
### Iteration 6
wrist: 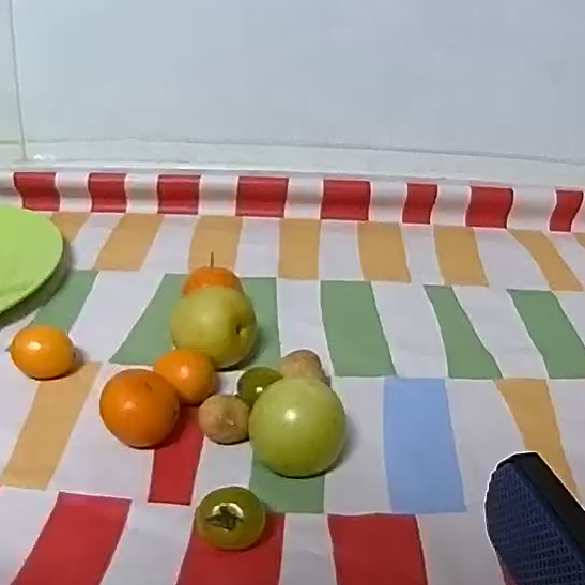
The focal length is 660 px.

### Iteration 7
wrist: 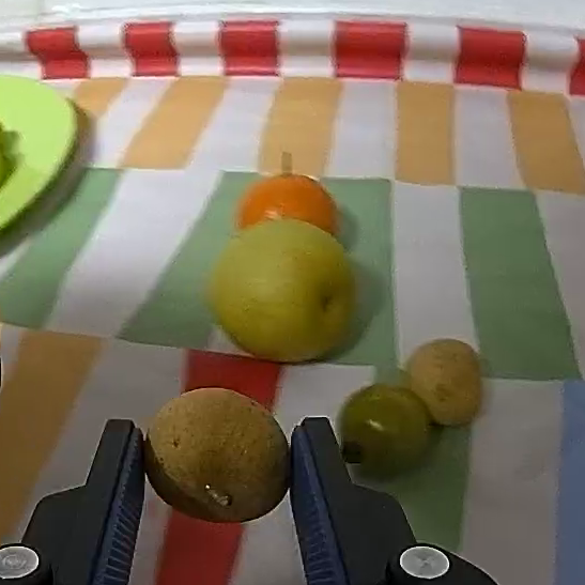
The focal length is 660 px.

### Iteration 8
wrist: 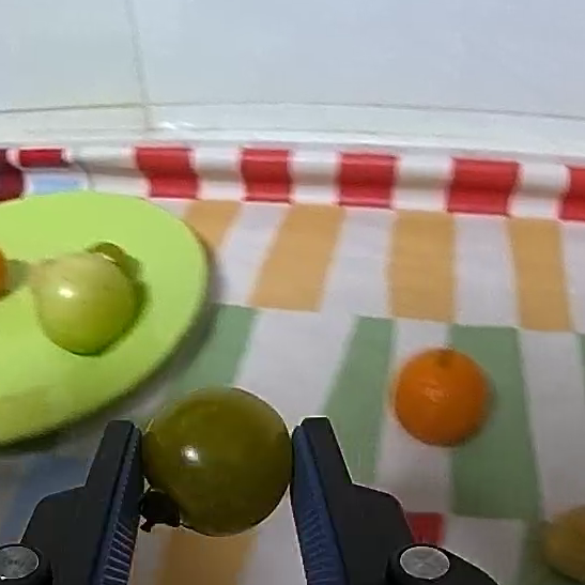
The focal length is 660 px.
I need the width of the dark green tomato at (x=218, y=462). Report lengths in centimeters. 2.6
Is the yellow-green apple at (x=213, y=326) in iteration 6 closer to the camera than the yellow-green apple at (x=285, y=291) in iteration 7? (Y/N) N
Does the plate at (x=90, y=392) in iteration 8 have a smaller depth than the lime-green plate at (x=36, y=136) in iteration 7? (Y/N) Y
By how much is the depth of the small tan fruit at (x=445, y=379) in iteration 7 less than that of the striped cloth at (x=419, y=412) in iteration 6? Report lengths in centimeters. 16.0
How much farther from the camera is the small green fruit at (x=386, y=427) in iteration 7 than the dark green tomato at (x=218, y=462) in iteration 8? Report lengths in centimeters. 7.4
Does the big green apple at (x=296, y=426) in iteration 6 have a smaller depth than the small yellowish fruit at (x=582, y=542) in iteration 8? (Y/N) N
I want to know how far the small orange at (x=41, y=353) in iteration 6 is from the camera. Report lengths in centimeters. 37.3
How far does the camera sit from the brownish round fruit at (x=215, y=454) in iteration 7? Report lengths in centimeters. 10.9
